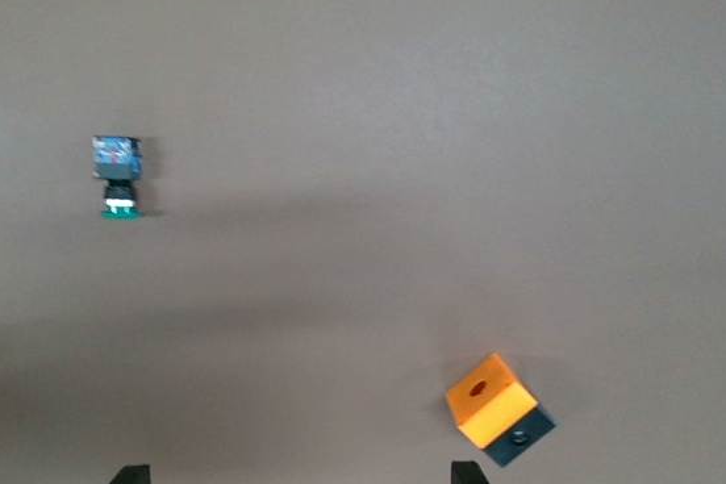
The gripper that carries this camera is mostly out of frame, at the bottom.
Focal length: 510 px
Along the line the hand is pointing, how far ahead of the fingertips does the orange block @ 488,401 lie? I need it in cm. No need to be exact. That'd be 32cm.
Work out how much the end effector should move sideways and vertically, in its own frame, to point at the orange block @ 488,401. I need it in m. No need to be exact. You'd move 0.16m right and 0.09m down.
